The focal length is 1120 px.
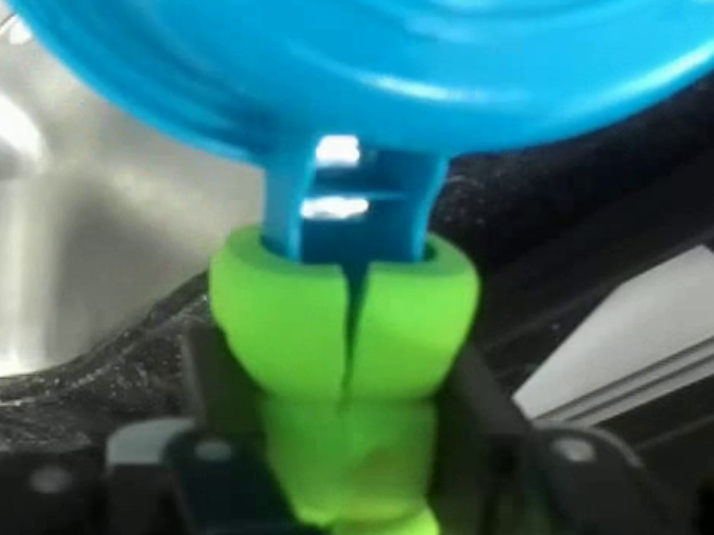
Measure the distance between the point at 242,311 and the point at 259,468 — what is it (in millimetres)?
30

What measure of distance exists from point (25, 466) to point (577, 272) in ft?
0.671

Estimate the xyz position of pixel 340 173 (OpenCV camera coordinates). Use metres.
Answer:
(-0.002, -0.012, 0.144)

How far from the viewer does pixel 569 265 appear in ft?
0.990

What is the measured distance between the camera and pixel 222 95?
0.412 ft

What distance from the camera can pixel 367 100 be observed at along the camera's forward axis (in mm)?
119

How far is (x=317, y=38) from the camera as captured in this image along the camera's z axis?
11.3 cm

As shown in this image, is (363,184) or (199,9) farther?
(363,184)

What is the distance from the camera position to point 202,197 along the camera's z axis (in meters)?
0.388

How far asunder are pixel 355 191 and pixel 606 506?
0.050m

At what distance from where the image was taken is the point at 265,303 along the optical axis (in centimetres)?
14.7

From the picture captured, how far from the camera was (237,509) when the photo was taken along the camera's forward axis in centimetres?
11.1

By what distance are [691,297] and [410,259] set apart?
0.466 feet

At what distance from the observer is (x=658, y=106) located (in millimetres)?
291

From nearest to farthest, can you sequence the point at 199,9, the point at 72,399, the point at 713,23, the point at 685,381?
the point at 199,9 → the point at 713,23 → the point at 685,381 → the point at 72,399

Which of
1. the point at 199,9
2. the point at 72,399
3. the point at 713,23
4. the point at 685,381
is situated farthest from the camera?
the point at 72,399

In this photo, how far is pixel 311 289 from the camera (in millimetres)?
145

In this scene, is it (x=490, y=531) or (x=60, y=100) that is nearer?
(x=490, y=531)

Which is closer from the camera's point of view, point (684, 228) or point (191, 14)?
point (191, 14)

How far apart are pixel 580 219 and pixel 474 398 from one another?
166 millimetres

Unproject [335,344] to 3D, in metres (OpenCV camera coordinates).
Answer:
(-0.003, 0.010, 0.148)

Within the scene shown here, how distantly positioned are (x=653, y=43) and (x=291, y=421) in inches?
2.49

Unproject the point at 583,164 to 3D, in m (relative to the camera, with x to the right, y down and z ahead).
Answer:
(0.056, -0.026, 0.303)
